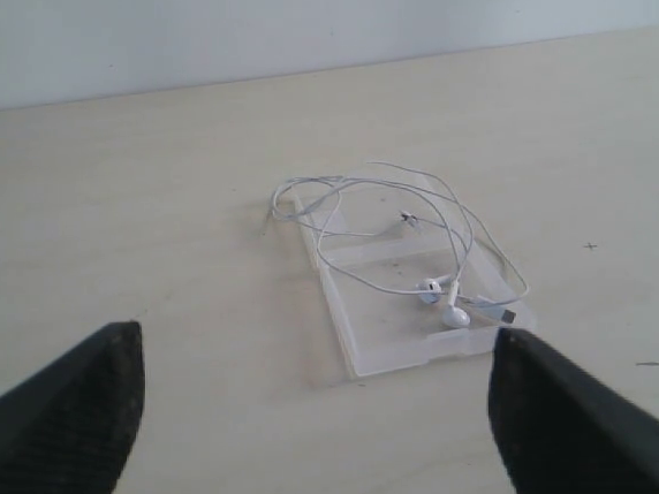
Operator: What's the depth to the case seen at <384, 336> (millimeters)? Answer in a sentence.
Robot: The estimated depth of the case seen at <384, 336> from the camera is 344 millimeters.
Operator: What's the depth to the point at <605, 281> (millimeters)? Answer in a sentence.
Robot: The estimated depth of the point at <605, 281> from the camera is 377 millimeters.
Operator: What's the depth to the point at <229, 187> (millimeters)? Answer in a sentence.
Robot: The estimated depth of the point at <229, 187> from the camera is 474 millimeters.
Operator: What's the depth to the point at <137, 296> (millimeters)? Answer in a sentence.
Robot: The estimated depth of the point at <137, 296> from the camera is 374 millimeters.
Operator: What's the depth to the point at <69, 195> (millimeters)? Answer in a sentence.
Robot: The estimated depth of the point at <69, 195> from the camera is 468 millimeters.
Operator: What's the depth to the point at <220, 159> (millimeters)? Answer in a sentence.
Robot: The estimated depth of the point at <220, 159> from the camera is 509 millimeters.
